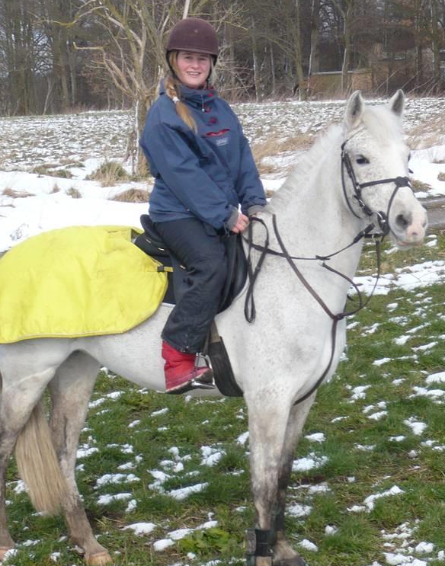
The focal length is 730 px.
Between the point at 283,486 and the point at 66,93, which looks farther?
the point at 66,93

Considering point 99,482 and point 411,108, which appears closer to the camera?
point 99,482

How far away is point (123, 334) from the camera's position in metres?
3.96

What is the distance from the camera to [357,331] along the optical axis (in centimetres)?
763

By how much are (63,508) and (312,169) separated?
2.39m

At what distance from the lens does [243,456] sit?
5180 mm

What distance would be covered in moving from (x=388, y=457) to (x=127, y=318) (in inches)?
88.6

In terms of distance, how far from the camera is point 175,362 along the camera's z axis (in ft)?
12.4

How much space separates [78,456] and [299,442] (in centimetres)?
164

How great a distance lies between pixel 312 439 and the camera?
5387 millimetres

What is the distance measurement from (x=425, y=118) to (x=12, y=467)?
1933 cm

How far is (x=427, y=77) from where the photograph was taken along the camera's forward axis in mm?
40951

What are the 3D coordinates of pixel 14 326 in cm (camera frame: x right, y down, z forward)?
(-114, 24, 398)

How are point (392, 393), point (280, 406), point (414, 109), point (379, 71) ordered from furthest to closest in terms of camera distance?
point (379, 71), point (414, 109), point (392, 393), point (280, 406)

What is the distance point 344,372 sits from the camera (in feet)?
21.7

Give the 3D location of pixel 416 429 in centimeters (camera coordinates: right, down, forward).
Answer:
(143, 108, 538)

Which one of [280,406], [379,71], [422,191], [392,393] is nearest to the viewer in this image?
[280,406]

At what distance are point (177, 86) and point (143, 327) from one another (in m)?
1.27

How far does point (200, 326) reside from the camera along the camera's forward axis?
366 cm

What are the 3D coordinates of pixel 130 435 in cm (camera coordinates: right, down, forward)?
(-72, 119, 566)

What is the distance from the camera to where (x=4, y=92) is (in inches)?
1949

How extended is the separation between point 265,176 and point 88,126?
15150 mm

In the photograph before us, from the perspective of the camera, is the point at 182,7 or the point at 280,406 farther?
the point at 182,7
